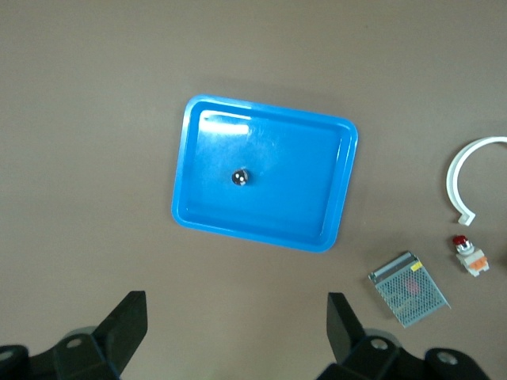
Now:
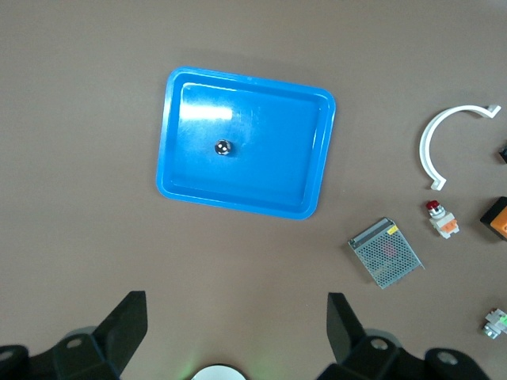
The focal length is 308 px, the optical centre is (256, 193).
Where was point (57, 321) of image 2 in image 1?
hidden
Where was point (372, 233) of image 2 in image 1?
[394, 268]
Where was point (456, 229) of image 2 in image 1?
[486, 267]
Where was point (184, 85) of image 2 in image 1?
[203, 112]
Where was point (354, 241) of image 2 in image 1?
[375, 275]
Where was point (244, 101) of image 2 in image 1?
[263, 130]
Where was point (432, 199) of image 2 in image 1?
[459, 233]
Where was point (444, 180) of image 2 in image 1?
[473, 214]
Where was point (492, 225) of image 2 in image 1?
out of view
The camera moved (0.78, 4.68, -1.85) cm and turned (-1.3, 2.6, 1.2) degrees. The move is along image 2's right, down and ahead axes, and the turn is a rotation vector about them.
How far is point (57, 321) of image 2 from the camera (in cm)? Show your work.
Same point in image 1: hidden, so can't triangulate
Depth ≈ 71.0 cm
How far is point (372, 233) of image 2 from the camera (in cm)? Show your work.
Same point in image 1: (394, 268)
Lens distortion: small
Corrected for the turn = (394, 268) rotated by (1.3, -2.6, -1.2) degrees = (378, 257)
Disparity in y = 257 - 233 = 24 px
Pixels from centre = 257 - 193 = 64 px
Depth = (focal length × move down - pixels from centre × move ahead) / disparity = (308 × 4.68 - 64 × (-1.85)) / 24 = (1441.44 - (-118.4)) / 24 = 1559.84 / 24 = 65.0 cm
